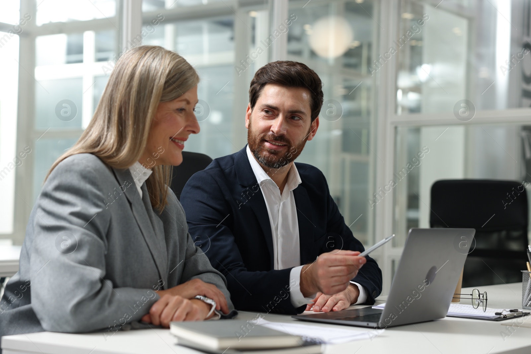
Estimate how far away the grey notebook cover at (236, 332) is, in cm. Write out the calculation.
Opposite edges: (175, 336), (299, 336)
Physical size ~ 22.3 cm
Apparent size = 299 - 175 = 124 px
Focal length ~ 560 px
Distance = focal length * physical size / apparent size = 560 * 22.3 / 124 = 100.7 cm
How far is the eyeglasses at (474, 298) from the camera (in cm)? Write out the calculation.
Opposite edges: (454, 294), (486, 305)
Physical size ~ 10.9 cm
Apparent size = sqrt((486 - 454)**2 + (305 - 294)**2) = 34 px
Distance = focal length * physical size / apparent size = 560 * 10.9 / 34 = 179.5 cm
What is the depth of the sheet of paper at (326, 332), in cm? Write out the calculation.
Opposite edges: (252, 322), (379, 334)
Physical size ~ 28.6 cm
Apparent size = sqrt((379 - 252)**2 + (334 - 322)**2) = 128 px
Distance = focal length * physical size / apparent size = 560 * 28.6 / 128 = 125.1 cm
